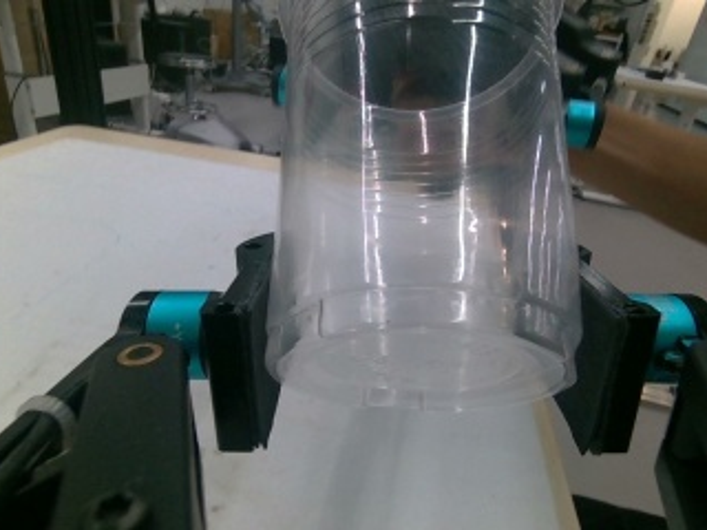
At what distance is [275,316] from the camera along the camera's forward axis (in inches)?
3.38

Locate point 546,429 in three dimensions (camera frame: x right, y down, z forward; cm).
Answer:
(10.3, 8.8, 25.3)

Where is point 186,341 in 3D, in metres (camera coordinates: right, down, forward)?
(-0.030, 0.014, 0.086)

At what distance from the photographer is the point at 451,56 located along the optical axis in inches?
3.25

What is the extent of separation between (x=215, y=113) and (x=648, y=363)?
289.8cm

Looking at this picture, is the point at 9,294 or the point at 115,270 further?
the point at 115,270

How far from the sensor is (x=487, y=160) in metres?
0.08

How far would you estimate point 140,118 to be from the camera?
2536 mm

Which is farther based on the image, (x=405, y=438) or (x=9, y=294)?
(x=9, y=294)

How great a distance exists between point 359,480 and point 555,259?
165 mm

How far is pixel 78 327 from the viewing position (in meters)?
0.28

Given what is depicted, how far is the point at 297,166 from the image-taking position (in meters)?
0.09

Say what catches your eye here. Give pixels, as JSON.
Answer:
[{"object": "clear ribbed plastic cup", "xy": [423, 208]}]

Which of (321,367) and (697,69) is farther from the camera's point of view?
(697,69)

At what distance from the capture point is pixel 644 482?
41.74 inches

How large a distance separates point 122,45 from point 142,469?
283.6 cm

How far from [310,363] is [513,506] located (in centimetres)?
17.2

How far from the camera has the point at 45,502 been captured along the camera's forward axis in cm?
6.3
